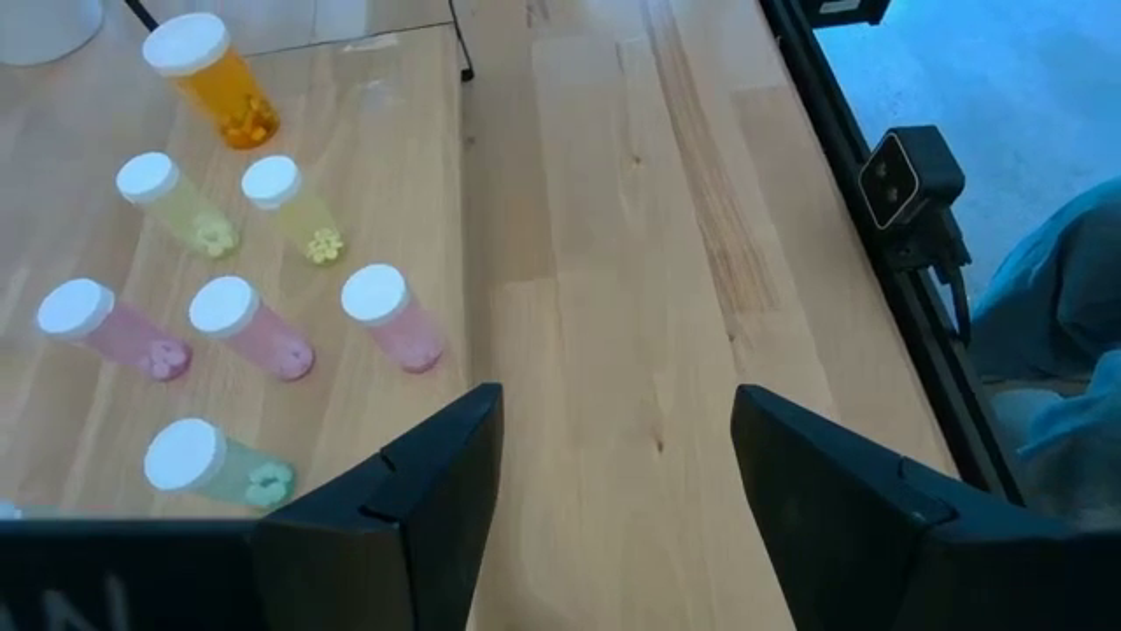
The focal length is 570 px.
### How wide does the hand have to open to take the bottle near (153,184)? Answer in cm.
2.5 centimeters

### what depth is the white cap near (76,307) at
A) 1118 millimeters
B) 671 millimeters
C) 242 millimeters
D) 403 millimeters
C

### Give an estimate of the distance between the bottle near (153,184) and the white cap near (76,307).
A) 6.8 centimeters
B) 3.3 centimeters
A

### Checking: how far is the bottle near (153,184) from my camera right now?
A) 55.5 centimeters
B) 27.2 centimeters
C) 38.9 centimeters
B

